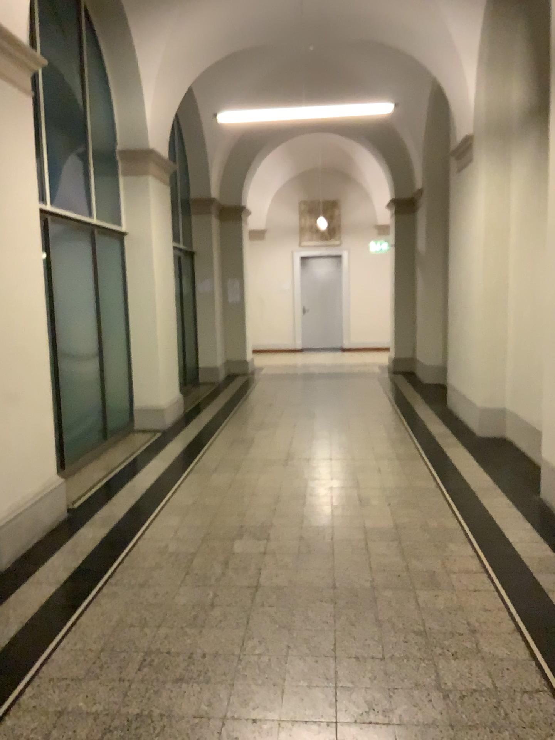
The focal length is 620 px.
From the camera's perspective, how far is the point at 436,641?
8.71ft

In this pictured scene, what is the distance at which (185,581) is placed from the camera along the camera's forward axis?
10.7 feet

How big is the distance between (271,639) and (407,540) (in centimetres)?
131

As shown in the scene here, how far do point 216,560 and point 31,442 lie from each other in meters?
1.40

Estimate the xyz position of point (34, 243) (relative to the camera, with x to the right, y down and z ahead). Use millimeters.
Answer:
(-1498, -738, 3838)

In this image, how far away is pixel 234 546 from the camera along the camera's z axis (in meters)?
3.70

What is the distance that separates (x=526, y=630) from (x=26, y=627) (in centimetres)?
225

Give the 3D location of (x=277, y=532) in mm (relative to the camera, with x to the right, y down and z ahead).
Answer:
(7, 1071, 3902)

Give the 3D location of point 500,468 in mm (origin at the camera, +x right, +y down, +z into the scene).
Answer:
(1770, 842, 4898)

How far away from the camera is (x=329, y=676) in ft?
8.02

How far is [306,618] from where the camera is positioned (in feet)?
9.41

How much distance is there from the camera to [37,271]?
3.86 meters

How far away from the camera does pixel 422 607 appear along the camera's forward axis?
2.95m

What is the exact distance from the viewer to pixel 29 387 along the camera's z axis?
12.6 feet

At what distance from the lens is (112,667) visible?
8.31 ft

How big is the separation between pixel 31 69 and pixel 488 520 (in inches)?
156

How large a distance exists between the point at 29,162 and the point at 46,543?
234cm

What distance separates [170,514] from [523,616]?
233 centimetres
